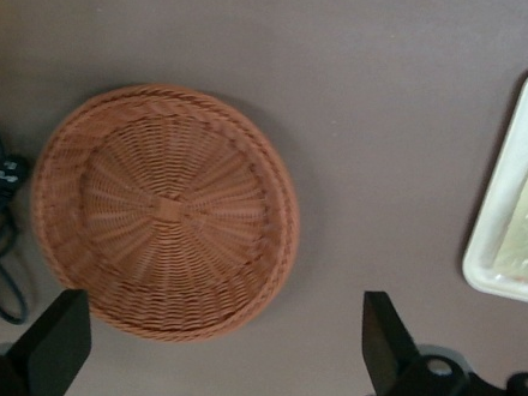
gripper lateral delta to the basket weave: 0.098 metres to the left.
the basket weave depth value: 0.534 metres.
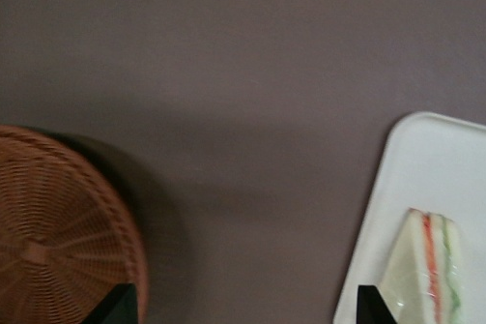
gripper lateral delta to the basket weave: 0.237 metres to the left.
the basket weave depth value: 0.417 metres.
